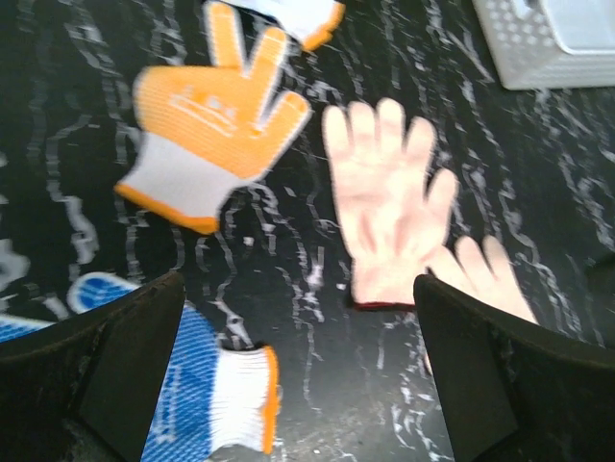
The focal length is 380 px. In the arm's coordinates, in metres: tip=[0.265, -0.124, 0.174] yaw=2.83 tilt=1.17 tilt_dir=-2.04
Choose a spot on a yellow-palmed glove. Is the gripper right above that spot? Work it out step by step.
Yellow-palmed glove: pixel (214, 137)
Spot straight below the gripper: (227, 310)
Offset right in the image ≈ -0.022 m
Offset up in the image ≈ 0.135 m
Image right, in the arm's axes = (cos(yaw), sin(yaw)) = (cos(2.83), sin(2.83)) = (-0.952, 0.307)
Image up, in the arm's axes = (-sin(yaw), cos(yaw)) = (-0.307, -0.952)
Move = offset right × image right + offset up × image up = -0.022 × (-0.952, 0.307) + 0.135 × (-0.307, -0.952) = (-0.021, -0.135) m
Target = tip + move = (0.265, -0.124) + (-0.021, -0.135) = (0.244, -0.259) m
Length of the move = √((-0.021)² + (-0.135)²) = 0.137 m
Lined up (within 0.02 m)? 0.137 ≥ 0.02, so no
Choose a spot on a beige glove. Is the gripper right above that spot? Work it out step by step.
Beige glove: pixel (394, 221)
Spot straight below the gripper: (227, 310)
Offset right in the image ≈ 0.152 m
Offset up in the image ≈ 0.087 m
Image right, in the arm's axes = (cos(yaw), sin(yaw)) = (cos(2.83), sin(2.83)) = (-0.952, 0.307)
Image up, in the arm's axes = (-sin(yaw), cos(yaw)) = (-0.307, -0.952)
Move = offset right × image right + offset up × image up = 0.152 × (-0.952, 0.307) + 0.087 × (-0.307, -0.952) = (-0.171, -0.036) m
Target = tip + move = (0.265, -0.124) + (-0.171, -0.036) = (0.094, -0.160) m
Length of the move = √((-0.171)² + (-0.036)²) = 0.175 m
Lined up (within 0.02 m)? 0.175 ≥ 0.02, so no
